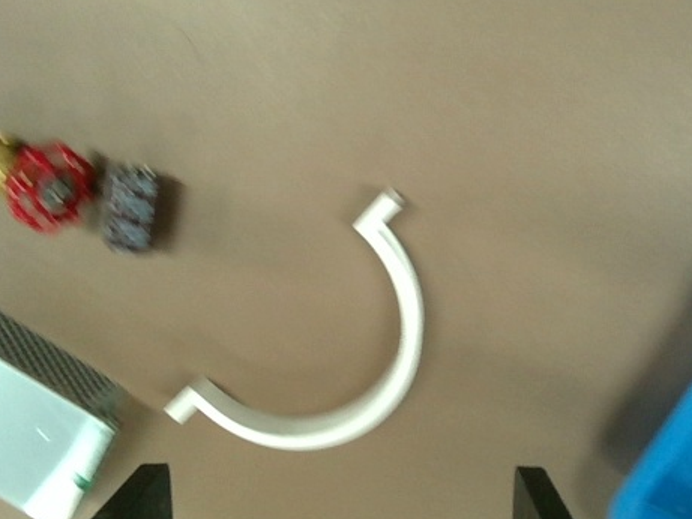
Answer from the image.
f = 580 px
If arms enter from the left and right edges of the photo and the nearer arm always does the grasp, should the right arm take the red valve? No
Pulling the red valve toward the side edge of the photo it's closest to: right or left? Left
